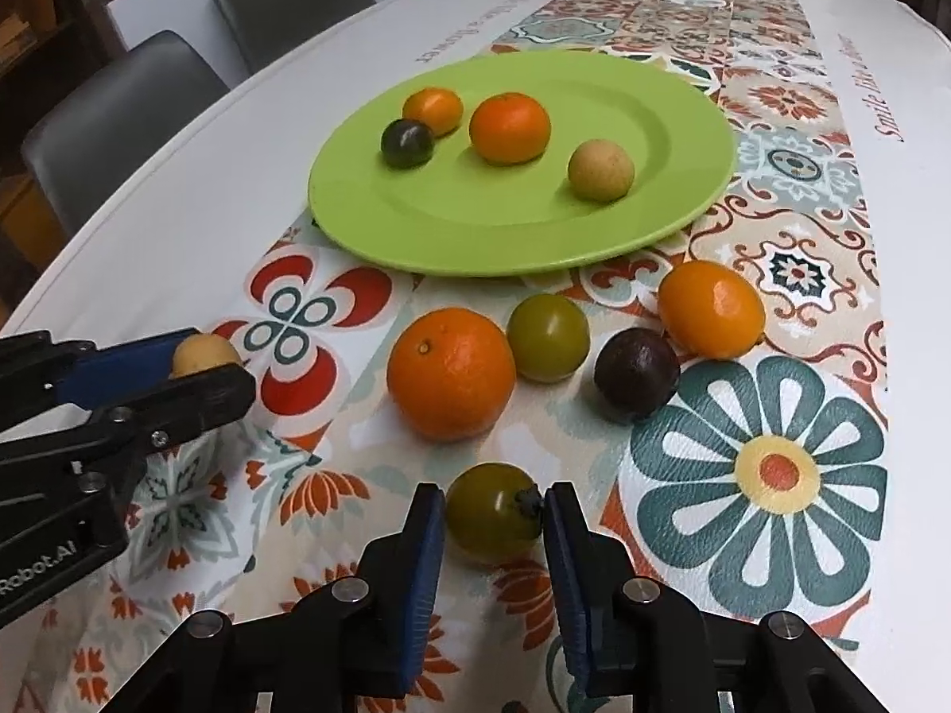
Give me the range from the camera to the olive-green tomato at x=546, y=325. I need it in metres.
0.150
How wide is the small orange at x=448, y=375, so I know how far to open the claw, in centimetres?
3.8
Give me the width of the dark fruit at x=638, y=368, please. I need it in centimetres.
2.6
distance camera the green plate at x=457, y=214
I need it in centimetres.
21.4
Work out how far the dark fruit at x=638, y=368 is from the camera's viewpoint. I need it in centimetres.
13.8
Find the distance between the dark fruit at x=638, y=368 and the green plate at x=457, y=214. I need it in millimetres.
118
